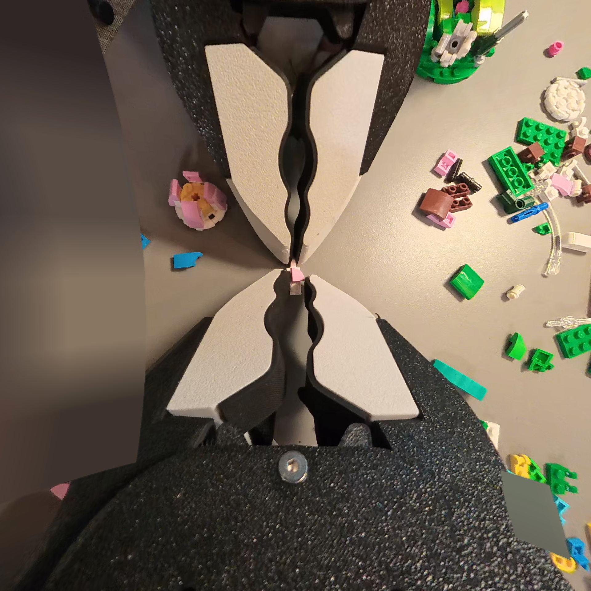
The segment joining point column 396, row 161 and the green round base build at column 454, row 41 has a length of 7.1 cm.
Given the pink slope at column 296, row 272 and point column 531, row 109, the farther one from the lens is point column 531, row 109.
Seen from the camera, the green round base build at column 454, row 41 lies at a depth of 14.7 cm.
Comparing how far point column 521, row 71 and point column 289, row 229 are from the camera, the farther is point column 521, row 71.
Seen from the camera, point column 289, row 416 lies at a depth of 14.3 cm.
When point column 366, row 174 and point column 222, row 400 are compared by distance to the camera, the closer is point column 222, row 400.
The distance from the camera to point column 396, row 161 is 16.2 cm.
